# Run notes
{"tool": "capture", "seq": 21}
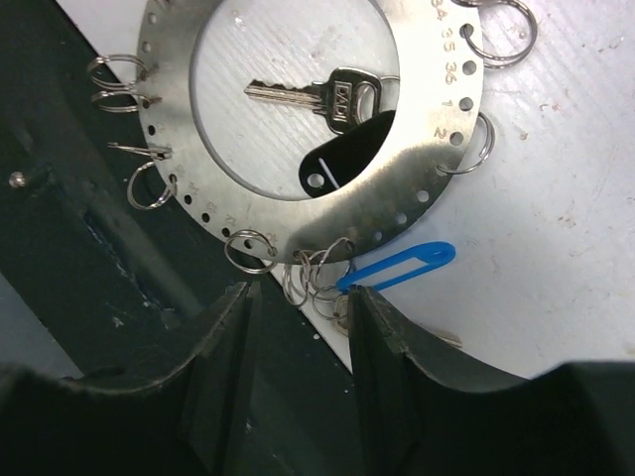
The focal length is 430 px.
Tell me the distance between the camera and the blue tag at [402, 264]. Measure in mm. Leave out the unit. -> 172
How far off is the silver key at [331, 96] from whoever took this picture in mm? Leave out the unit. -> 159
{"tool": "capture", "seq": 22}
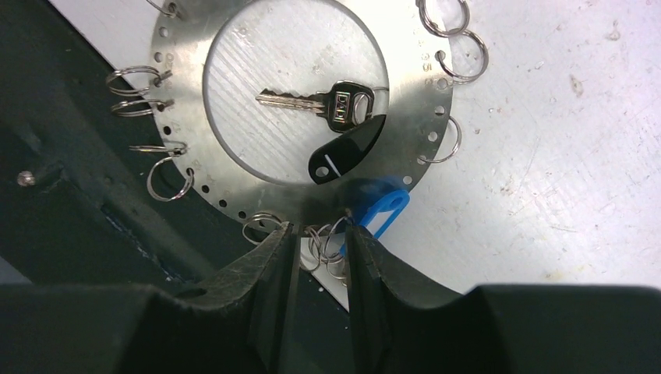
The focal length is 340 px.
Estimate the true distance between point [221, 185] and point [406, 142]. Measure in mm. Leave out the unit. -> 94
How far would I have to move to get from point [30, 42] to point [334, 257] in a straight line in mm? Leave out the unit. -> 180
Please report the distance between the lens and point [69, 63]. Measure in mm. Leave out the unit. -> 160
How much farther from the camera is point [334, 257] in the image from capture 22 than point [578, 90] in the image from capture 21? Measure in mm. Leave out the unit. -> 41
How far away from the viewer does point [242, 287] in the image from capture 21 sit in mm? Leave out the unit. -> 135
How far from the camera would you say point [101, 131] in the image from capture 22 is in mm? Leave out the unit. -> 170
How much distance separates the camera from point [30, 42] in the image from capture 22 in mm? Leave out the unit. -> 158
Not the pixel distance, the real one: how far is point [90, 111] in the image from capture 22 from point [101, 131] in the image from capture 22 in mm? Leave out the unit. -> 10
